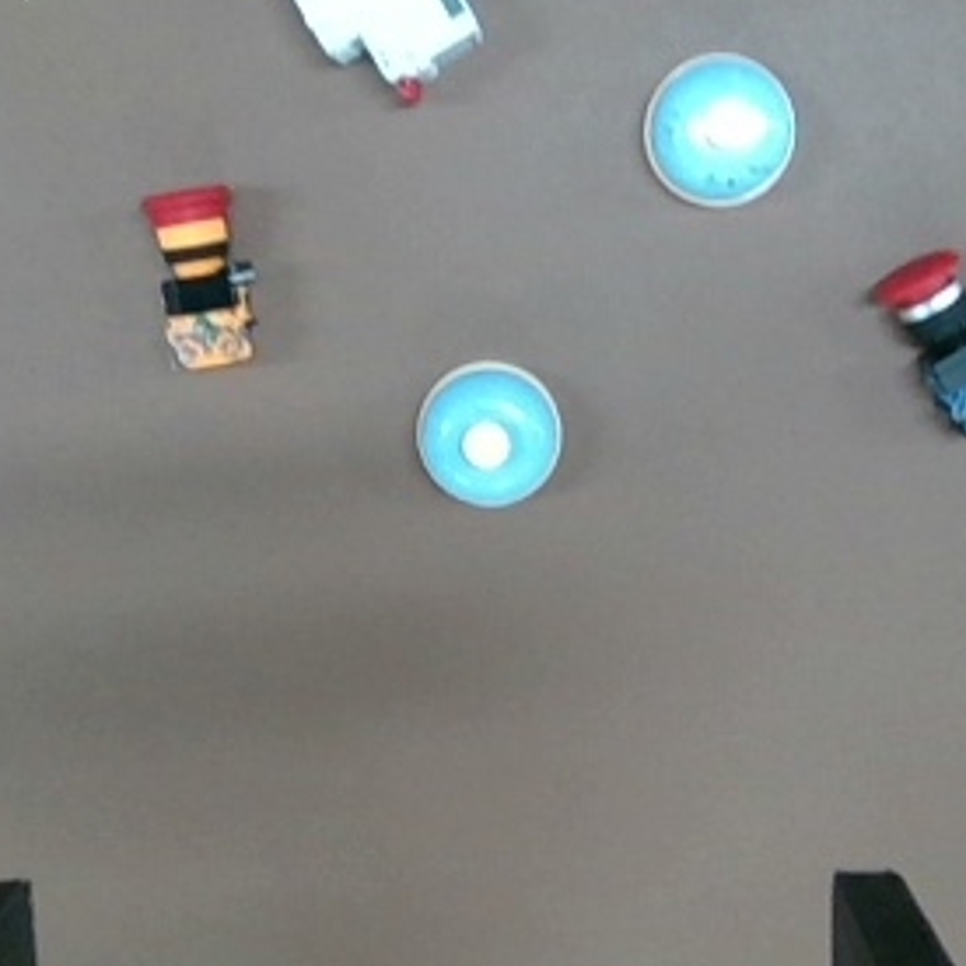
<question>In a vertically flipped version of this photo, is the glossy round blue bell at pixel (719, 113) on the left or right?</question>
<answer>right</answer>
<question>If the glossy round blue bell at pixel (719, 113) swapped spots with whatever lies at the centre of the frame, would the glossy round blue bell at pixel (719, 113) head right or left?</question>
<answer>left</answer>
